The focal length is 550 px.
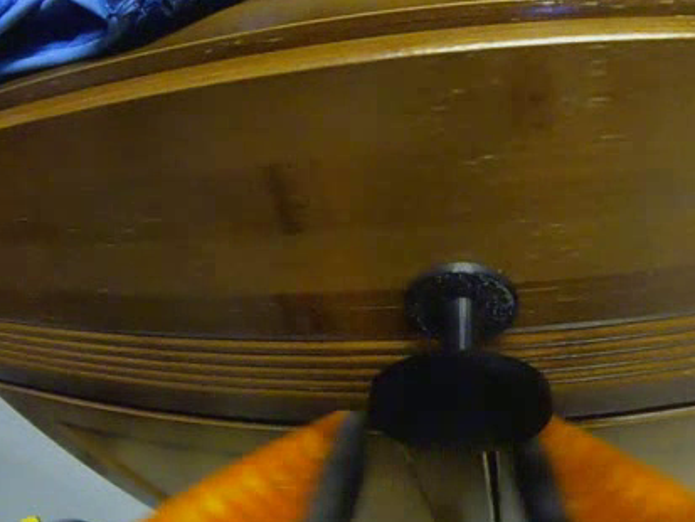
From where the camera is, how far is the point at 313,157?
0.10 meters

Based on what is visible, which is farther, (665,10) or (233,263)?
(233,263)

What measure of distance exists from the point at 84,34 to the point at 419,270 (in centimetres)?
10.9

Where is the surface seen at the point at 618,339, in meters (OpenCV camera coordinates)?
(0.063, 0.023, 0.119)

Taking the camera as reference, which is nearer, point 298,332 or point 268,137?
point 268,137

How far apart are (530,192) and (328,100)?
4.2 centimetres

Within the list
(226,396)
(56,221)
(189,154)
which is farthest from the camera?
(226,396)

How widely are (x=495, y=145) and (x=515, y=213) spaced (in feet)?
0.06

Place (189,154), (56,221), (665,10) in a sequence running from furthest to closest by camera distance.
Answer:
1. (56,221)
2. (189,154)
3. (665,10)

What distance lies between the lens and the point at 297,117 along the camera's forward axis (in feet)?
0.32

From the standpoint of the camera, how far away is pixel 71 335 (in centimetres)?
16.3

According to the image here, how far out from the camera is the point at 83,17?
4.73 inches

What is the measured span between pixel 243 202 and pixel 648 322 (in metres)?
0.10

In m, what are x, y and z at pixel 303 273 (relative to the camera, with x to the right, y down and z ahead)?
(-0.010, 0.003, 0.122)

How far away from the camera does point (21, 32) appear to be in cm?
12.5

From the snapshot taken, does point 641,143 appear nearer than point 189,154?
Yes

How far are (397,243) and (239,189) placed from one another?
35 millimetres

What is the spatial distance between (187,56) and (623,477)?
136mm

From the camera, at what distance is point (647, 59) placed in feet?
0.25

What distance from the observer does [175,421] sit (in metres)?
0.18

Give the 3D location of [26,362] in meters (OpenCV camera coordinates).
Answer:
(-0.126, 0.048, 0.185)

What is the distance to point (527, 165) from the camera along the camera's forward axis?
0.09 m

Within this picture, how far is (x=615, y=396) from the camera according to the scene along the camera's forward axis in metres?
0.13
